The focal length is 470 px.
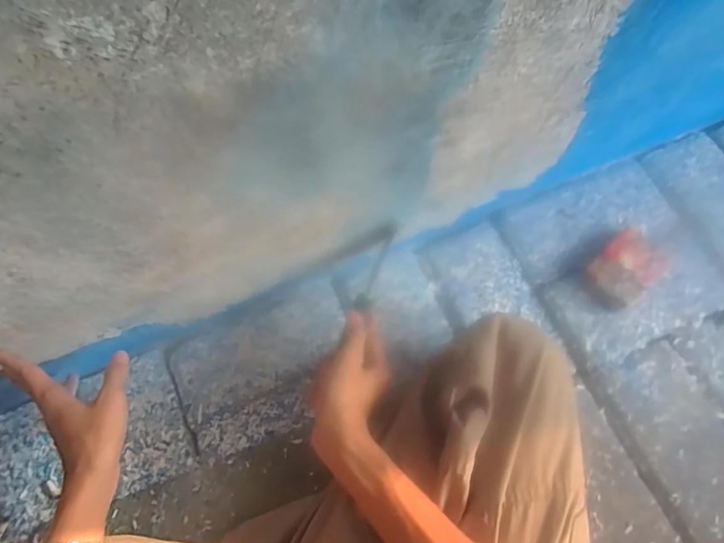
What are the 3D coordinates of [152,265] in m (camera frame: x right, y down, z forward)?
(-0.184, -0.006, 0.410)

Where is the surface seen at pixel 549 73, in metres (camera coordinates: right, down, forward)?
(0.156, -0.165, 0.387)

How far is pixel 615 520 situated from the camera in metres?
0.47

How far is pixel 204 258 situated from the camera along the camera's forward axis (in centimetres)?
44.0

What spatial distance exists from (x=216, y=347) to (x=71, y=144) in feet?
1.04

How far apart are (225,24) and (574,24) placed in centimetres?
25.8

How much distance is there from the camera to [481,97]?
1.250 ft

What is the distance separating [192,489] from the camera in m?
0.49

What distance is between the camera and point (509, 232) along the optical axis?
1.897ft

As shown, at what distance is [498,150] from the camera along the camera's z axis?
47.3cm

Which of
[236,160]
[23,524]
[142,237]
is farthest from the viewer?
[23,524]

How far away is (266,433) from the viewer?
513 mm

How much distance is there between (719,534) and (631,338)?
20.3 cm

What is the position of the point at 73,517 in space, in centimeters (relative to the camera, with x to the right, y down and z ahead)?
(-22.2, 18.9, 36.0)

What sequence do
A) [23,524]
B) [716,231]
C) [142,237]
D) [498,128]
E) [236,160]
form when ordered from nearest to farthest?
[236,160], [142,237], [498,128], [23,524], [716,231]

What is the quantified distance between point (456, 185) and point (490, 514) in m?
0.32

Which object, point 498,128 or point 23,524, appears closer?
point 498,128

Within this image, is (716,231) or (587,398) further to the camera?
(716,231)

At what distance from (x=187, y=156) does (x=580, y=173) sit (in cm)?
48.6

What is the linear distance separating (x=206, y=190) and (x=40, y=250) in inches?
4.90

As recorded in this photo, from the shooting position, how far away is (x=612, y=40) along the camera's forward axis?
38.3 cm

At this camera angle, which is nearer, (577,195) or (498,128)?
(498,128)

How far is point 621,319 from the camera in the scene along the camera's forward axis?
1.742ft
